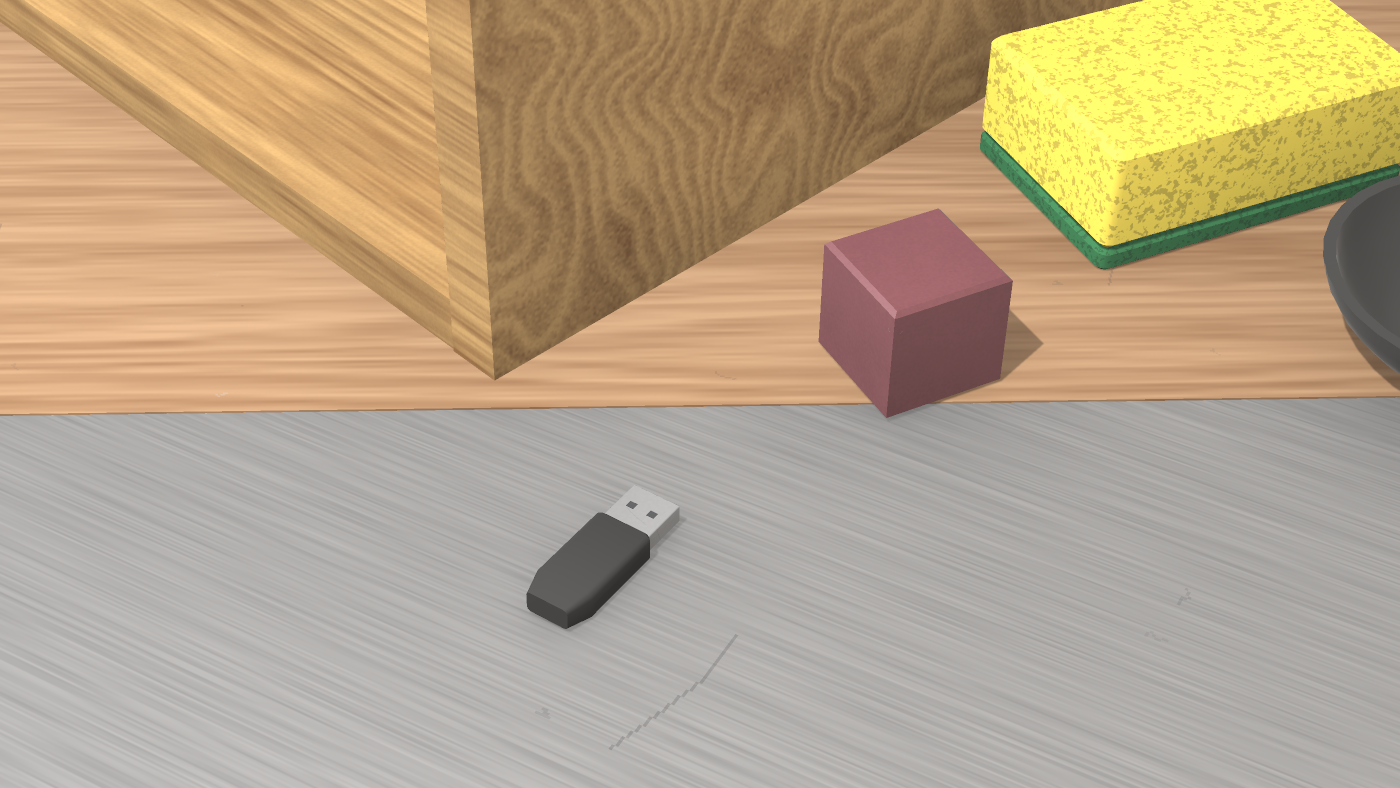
The sponge near column 1190, row 119 is how far from the camera, in centimeters? Round it. Answer: Roughly 53 cm
Guess how far the cube near column 913, row 311 is from the lens. Give it in centimeters. Round it. Answer: Roughly 48 cm
Roughly how much farther back than the USB stick near column 600, row 558 is the point at column 1197, row 129, in centimeters? Round it. Answer: Roughly 7 cm
Check: the point at column 874, row 258 nearer than 100 cm to camera? (Y/N) Answer: Y
